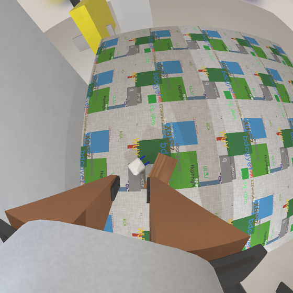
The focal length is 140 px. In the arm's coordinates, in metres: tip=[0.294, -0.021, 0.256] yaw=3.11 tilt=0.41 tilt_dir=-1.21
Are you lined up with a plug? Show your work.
Plug: pixel (137, 166)
Where the gripper would land: (154, 178)
Gap right in the picture: about -0.045 m
Gap up in the picture: about 0.028 m
Picture right, in the arm's axes = (cos(yaw), sin(yaw)) = (cos(3.11), sin(3.11)) = (-1.000, 0.032)
Picture up, in the arm's axes = (-sin(yaw), cos(yaw)) = (-0.032, -1.000)
Move = gap right * picture right + gap up * picture up = -0.045 * (-1.000, 0.032) + 0.028 * (-0.032, -1.000) = (0.044, -0.029) m
New position = tip + move = (0.294, -0.021) + (0.044, -0.029) = (0.338, -0.050) m
Distance to move = sqrt(0.044^2 + (-0.029)^2) = 0.053 m
Lined up (within 0.02 m)? 0.053 >= 0.02, so no
